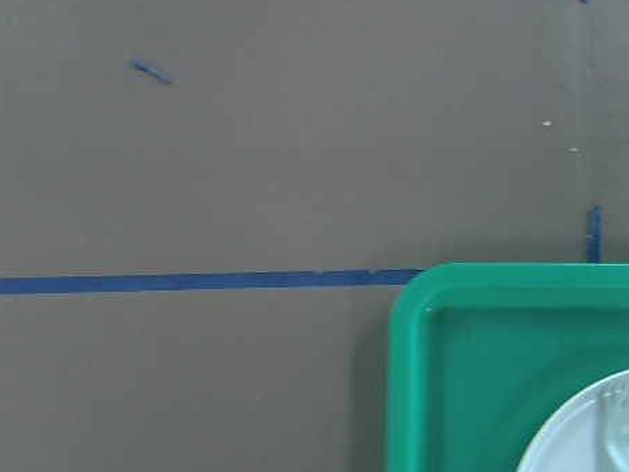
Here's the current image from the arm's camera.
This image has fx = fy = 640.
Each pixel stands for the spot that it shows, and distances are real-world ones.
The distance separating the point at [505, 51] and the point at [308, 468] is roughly 0.287 m.
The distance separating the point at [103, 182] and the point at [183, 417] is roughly 0.155 m.
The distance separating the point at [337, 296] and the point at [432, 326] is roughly 0.060 m.
